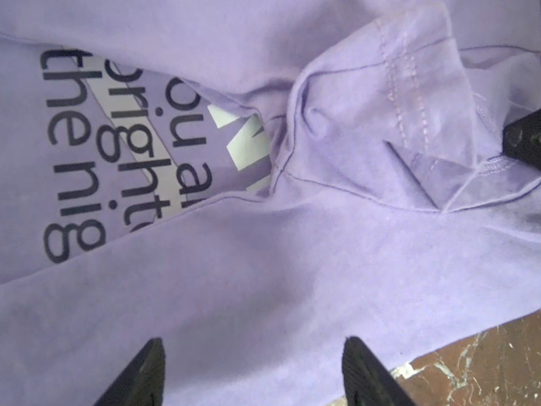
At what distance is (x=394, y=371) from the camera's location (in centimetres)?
15.1

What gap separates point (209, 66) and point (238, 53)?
14mm

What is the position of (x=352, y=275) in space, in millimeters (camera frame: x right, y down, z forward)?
(35, 29, 132)

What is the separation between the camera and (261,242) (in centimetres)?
12.3

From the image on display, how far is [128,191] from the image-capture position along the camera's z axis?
11.0 cm

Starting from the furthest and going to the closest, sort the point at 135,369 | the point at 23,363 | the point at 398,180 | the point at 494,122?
the point at 494,122, the point at 398,180, the point at 23,363, the point at 135,369

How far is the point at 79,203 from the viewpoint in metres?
0.104

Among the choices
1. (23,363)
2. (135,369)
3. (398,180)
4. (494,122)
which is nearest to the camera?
(135,369)

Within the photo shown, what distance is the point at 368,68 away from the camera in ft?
0.346

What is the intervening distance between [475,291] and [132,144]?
6.54 inches

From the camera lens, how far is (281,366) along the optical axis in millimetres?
122

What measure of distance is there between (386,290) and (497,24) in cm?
16.1

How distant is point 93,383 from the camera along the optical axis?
0.106 m

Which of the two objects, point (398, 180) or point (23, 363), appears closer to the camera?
point (23, 363)

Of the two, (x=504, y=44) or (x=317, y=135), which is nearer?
(x=317, y=135)

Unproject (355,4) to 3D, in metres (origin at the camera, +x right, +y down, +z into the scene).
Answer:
(0.040, -0.089, 0.139)

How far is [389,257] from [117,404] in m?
0.112

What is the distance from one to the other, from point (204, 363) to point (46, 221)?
76 millimetres

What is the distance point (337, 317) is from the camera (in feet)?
0.430

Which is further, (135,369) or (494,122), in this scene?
(494,122)

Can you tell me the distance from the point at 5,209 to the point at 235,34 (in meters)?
0.105

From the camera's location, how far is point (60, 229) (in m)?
0.102

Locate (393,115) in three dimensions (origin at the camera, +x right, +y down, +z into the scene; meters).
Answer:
(0.043, -0.029, 0.106)
